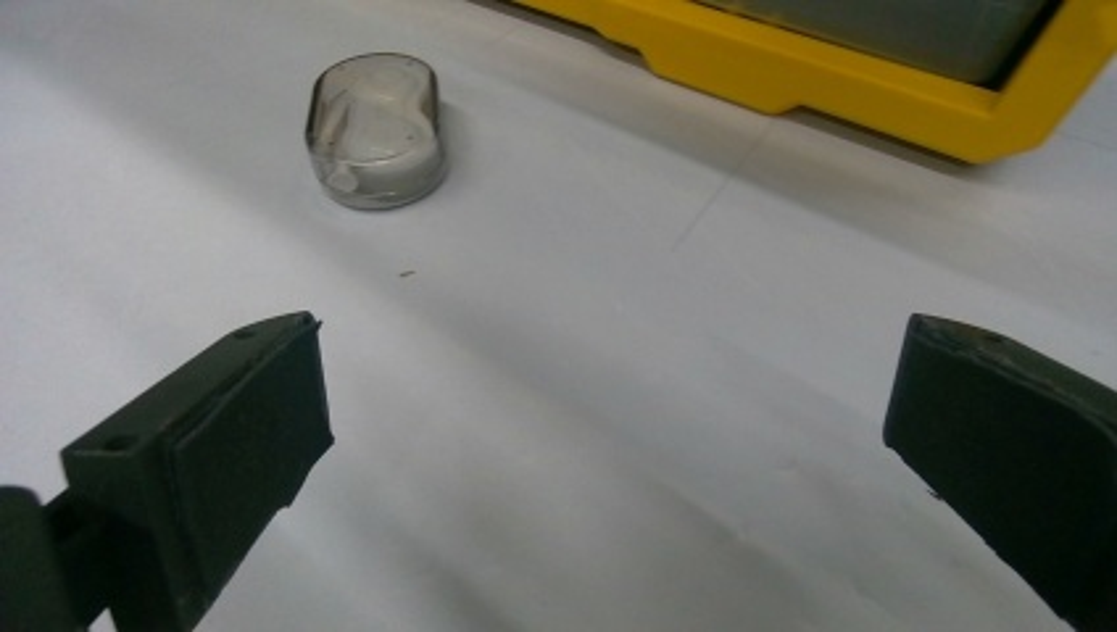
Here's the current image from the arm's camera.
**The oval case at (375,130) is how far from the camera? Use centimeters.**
17 centimeters.

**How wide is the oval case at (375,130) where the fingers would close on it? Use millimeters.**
40 millimeters.

